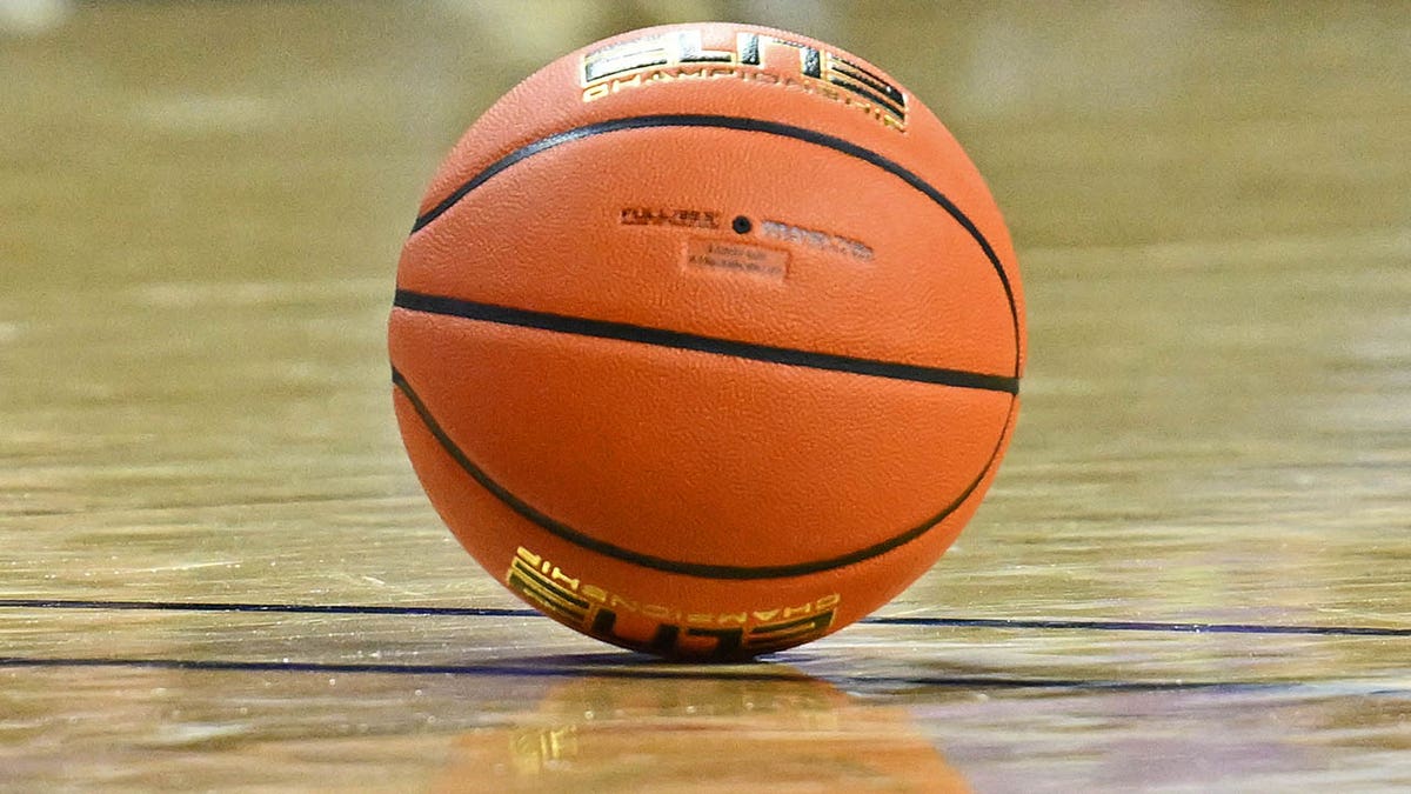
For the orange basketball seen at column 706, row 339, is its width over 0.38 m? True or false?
False
